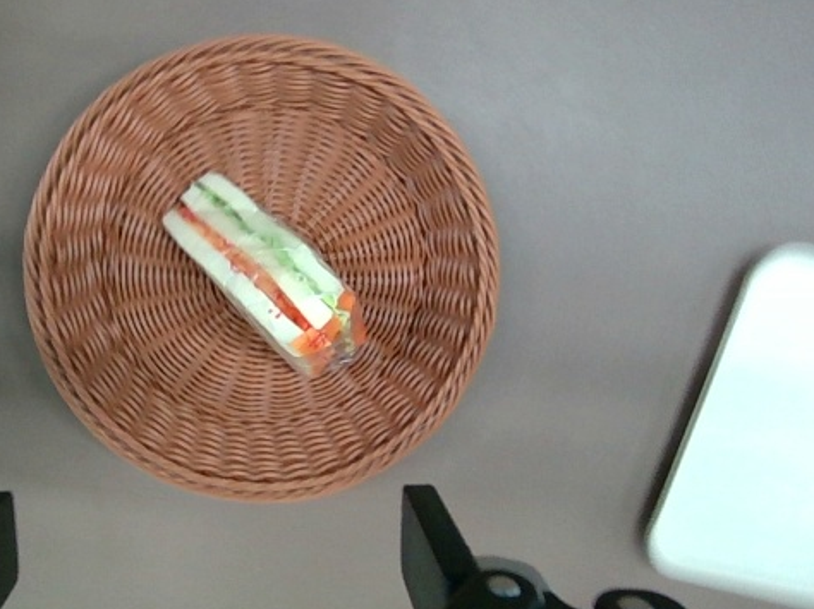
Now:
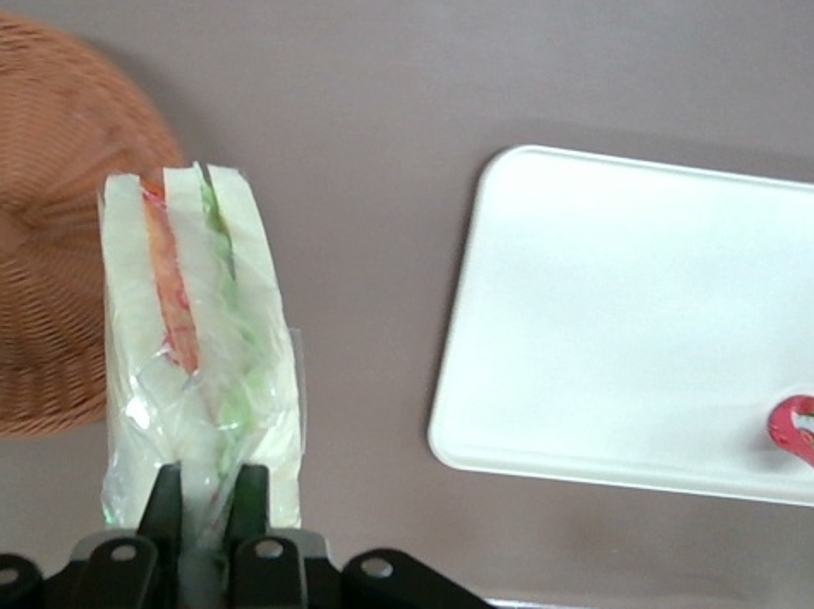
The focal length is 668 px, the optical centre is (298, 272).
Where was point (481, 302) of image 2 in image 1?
[724, 400]
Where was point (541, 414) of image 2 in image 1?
[763, 522]
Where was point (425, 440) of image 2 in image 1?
[641, 538]
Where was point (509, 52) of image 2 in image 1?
[790, 155]
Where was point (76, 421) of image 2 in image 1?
[325, 489]
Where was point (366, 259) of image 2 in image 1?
[618, 344]
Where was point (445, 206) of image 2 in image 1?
[704, 299]
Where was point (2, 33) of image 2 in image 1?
[343, 69]
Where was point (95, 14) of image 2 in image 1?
[402, 63]
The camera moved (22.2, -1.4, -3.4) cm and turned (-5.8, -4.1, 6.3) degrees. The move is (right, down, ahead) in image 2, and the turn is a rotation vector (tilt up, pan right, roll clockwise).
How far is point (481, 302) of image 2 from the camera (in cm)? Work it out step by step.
In image 1: (724, 400)
Lens distortion: small
With the camera's turn undone = (724, 400) rotated by (5.8, 4.1, -6.3) degrees = (798, 284)
Disparity in x = 798 − 481 = 317 px
Pixels from centre = 798 − 298 = 500 px
Depth = (focal length × move right − pixels from centre × move ahead) ÷ disparity = (668 × 22.2 − 500 × (-3.4)) ÷ 317 = (14829.6 − (-1700)) ÷ 317 = 16529.6 ÷ 317 = 52.1 cm
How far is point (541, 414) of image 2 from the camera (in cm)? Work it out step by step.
In image 1: (763, 522)
Lens distortion: small
With the camera's turn undone = (763, 522) rotated by (5.8, 4.1, -6.3) degrees = (845, 403)
Disparity in x = 845 − 541 = 304 px
Pixels from centre = 845 − 298 = 547 px
Depth = (focal length × move right − pixels from centre × move ahead) ÷ disparity = (668 × 22.2 − 547 × (-3.4)) ÷ 304 = (14829.6 − (-1859.8)) ÷ 304 = 16689.4 ÷ 304 = 54.9 cm
